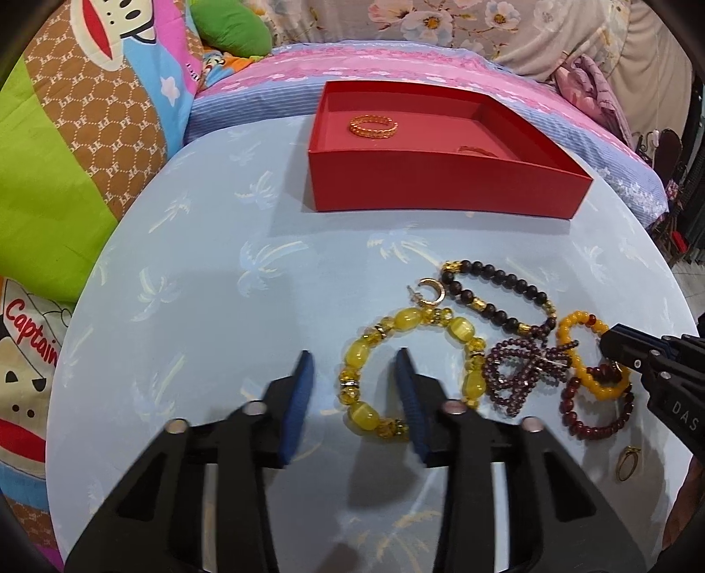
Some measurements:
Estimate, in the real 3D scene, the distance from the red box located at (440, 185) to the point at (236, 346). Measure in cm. 16 cm
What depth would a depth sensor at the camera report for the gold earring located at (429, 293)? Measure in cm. 15 cm
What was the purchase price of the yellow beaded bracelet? The photo cannot show its price.
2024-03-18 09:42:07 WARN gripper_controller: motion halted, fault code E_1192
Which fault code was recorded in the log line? The recorded fault code was E_1192.
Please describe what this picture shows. The picture shows a gripper above a light blue table holding several beaded pieces of jewellery and an open red box, with a bed and colourful cushions or fabrics in the background.
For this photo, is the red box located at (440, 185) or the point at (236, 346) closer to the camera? The point at (236, 346)
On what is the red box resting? The red box is resting on the table.
